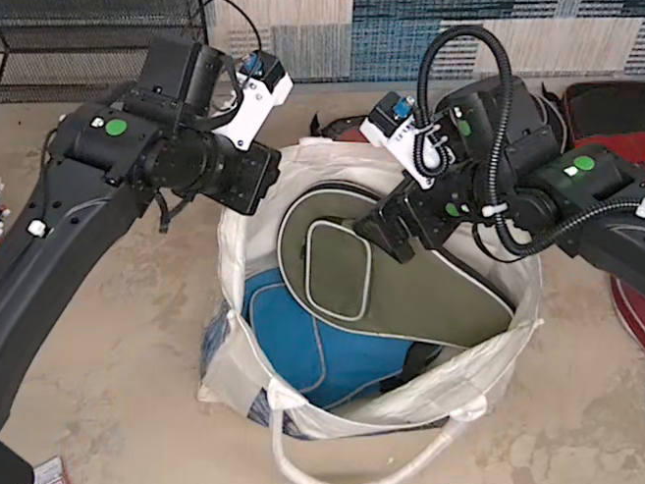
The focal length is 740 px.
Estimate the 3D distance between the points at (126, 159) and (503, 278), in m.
0.481
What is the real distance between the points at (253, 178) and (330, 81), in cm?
60.3
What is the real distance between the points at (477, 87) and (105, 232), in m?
0.339
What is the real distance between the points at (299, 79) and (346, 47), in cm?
9.8
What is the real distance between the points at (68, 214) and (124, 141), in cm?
7.0
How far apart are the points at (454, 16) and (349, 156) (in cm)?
46.5
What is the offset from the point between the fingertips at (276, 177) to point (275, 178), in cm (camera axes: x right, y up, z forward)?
-0.1, -0.1, -1.2
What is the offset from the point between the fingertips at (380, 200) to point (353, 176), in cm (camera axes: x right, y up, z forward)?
-2.6, 2.6, 3.9
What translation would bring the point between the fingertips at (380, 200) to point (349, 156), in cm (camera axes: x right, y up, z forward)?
-3.3, 4.8, 0.2
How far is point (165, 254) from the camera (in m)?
1.038
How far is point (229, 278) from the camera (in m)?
0.714
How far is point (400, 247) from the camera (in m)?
0.717
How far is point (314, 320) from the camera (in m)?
0.915
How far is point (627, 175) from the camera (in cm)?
57.1
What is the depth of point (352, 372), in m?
0.886
